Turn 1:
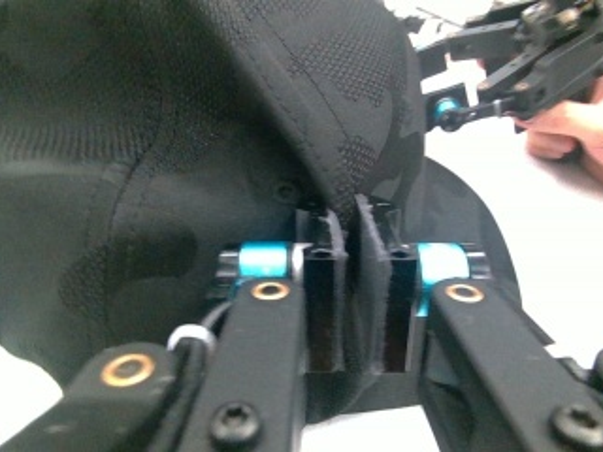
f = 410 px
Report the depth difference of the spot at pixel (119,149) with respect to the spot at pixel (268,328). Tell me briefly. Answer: The spot at pixel (119,149) is 3.6 centimetres farther back.
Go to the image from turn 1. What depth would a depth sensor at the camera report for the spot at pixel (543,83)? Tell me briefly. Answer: It's roughly 22.9 centimetres from the lens.
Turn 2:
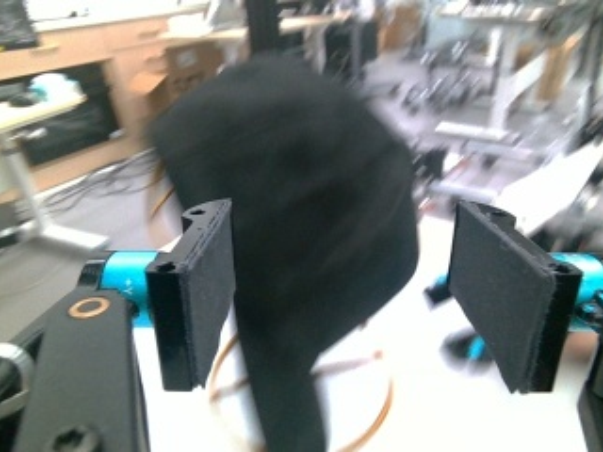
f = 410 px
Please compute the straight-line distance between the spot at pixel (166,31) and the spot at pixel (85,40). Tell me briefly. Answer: I get 52.6 centimetres.
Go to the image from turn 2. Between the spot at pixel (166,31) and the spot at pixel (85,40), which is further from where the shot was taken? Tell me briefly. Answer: The spot at pixel (166,31) lies farther out.
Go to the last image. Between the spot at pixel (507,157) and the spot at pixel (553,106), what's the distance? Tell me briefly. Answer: Roughly 95.7 centimetres in a straight line.
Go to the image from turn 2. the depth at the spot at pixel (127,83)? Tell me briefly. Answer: 247.6 centimetres, roughly.
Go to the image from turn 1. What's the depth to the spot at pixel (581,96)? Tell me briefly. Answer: Looks like 26.1 centimetres.
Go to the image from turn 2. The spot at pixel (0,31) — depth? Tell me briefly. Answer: Close to 137.7 centimetres.
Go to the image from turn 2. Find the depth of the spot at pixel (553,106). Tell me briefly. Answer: It's 291.4 centimetres away.
